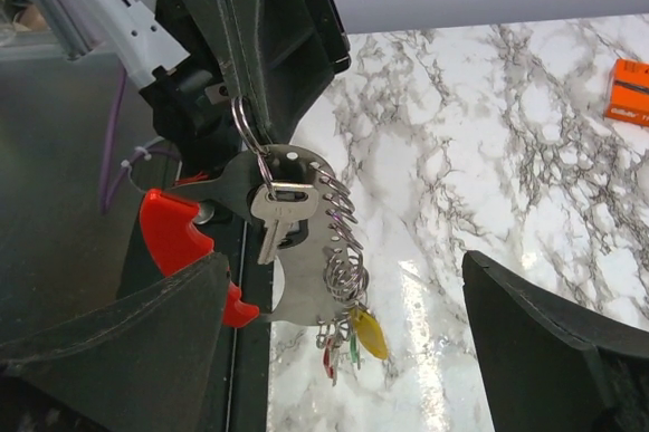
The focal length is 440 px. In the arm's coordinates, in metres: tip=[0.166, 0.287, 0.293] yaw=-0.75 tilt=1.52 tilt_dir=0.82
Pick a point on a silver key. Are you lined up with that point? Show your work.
Silver key: at (296, 204)
Where the gripper would land if lowered straight down: (357, 425)
Offset right in the picture ≈ -0.017 m
Offset up in the picture ≈ 0.024 m
Picture right, in the arm's axes = (cos(yaw), sin(yaw)) = (cos(-0.75), sin(-0.75)) = (0.732, -0.682)
Picture up, in the arm's axes = (-sin(yaw), cos(yaw)) = (0.682, 0.732)
Move = offset right * picture right + offset up * picture up = -0.017 * (0.732, -0.682) + 0.024 * (0.682, 0.732) = (0.004, 0.029) m
Target = tip + move = (0.166, 0.287) + (0.004, 0.029) = (0.170, 0.316) m
Distance to move = sqrt(0.004^2 + 0.029^2) = 0.029 m
Lined up (within 0.02 m)? 0.029 >= 0.02, so no
